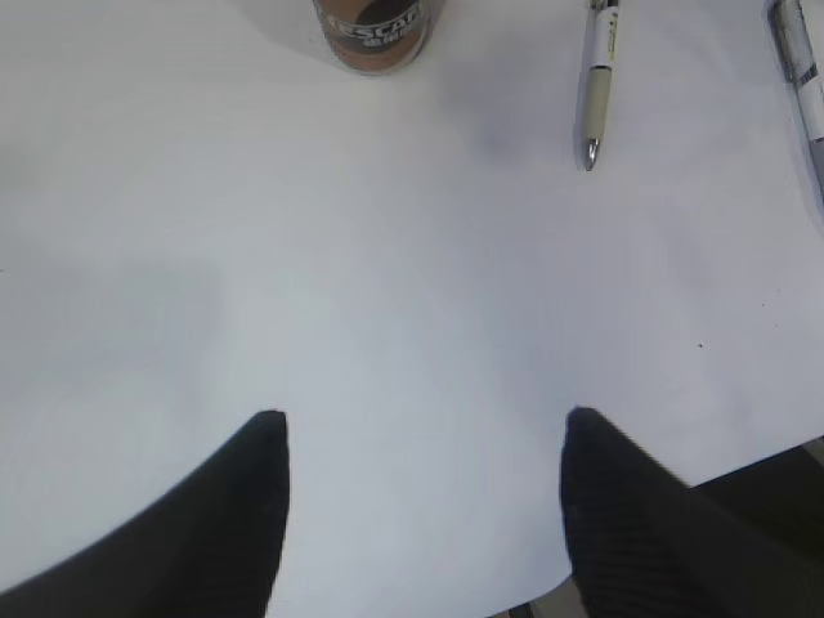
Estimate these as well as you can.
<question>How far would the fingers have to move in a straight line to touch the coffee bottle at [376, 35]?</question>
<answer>about 0.232 metres</answer>
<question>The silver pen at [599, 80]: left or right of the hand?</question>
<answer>right</answer>
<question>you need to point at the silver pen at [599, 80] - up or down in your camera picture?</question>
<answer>up</answer>
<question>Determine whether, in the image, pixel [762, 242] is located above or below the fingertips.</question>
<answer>above</answer>
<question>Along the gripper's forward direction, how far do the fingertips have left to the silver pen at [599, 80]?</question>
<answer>about 0.260 metres</answer>
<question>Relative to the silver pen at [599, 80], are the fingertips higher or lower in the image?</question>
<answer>lower</answer>
